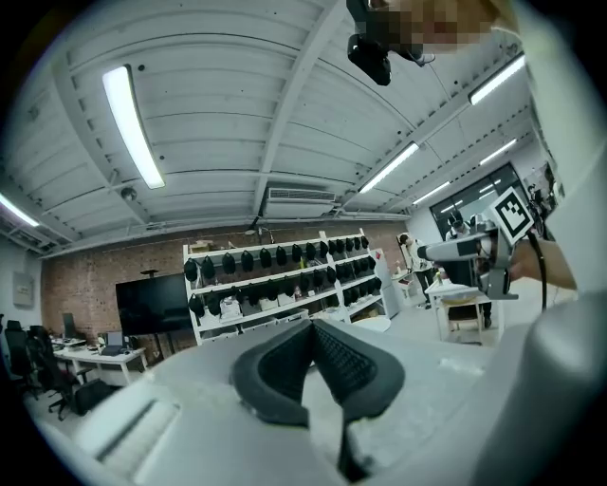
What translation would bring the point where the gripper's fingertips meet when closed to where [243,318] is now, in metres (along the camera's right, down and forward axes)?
(-0.772, 0.766, 1.386)

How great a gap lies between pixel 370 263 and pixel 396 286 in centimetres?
115.7

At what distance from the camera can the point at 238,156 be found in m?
1.482

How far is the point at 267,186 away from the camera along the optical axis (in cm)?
220.0

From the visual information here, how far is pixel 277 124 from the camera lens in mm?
1102

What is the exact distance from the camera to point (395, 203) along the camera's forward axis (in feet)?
12.316

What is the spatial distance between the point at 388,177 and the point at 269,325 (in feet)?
11.418

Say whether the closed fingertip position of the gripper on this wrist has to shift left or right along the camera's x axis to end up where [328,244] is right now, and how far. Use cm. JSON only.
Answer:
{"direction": "right", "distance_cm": 32.1}

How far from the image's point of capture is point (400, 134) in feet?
5.206

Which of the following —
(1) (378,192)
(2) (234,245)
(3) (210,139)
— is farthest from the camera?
(1) (378,192)

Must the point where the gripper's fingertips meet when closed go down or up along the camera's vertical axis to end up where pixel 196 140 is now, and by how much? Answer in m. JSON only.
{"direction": "up", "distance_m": 1.193}

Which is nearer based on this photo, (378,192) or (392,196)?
(378,192)

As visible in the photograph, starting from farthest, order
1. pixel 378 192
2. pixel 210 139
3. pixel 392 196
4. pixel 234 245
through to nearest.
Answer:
pixel 392 196 > pixel 378 192 > pixel 234 245 > pixel 210 139

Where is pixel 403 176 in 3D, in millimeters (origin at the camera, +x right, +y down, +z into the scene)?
(2168, -1658, 2712)

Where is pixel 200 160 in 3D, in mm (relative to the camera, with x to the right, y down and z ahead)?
(-1298, -1057, 1323)

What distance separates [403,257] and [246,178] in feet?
16.416

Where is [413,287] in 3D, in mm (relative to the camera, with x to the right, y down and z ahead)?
(2679, 981, 3098)

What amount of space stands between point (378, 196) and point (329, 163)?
2.100 m

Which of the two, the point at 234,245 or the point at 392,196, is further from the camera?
the point at 392,196

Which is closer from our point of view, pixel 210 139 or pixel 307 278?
pixel 210 139

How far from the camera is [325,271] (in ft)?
7.136

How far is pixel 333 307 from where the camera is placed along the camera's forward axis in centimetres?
219.0

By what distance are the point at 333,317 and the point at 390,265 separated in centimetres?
293.6

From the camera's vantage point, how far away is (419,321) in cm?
195.6

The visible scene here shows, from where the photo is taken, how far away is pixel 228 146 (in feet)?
4.276

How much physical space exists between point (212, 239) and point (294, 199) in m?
1.546

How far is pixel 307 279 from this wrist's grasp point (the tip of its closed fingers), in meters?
1.848
